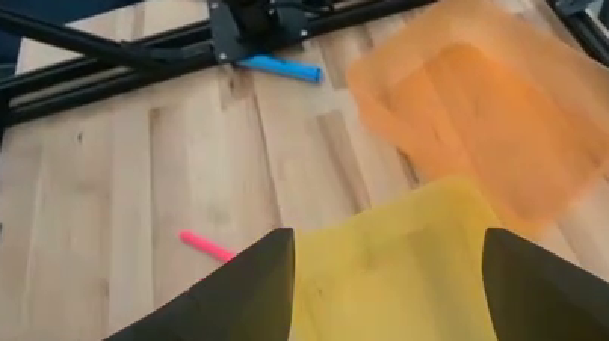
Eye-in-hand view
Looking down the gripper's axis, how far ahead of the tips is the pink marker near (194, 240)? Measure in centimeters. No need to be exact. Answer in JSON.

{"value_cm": 35}

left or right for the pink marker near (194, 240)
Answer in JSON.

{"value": "left"}

